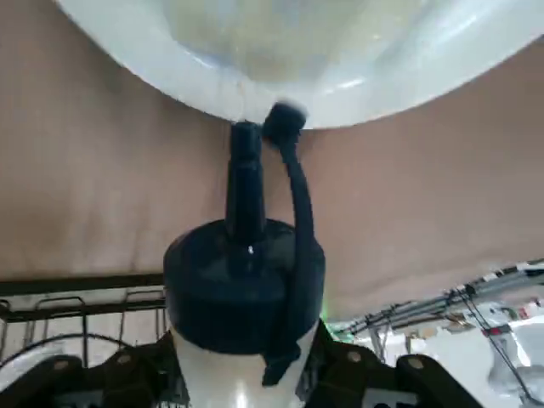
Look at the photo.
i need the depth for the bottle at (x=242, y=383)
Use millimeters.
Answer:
96
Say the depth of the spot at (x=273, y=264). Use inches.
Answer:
3.7
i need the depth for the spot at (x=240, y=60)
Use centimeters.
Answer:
13.0
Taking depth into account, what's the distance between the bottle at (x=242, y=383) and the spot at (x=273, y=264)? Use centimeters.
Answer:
3.7
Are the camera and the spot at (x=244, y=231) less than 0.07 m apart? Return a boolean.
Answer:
False
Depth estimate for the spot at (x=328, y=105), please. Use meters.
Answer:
0.149
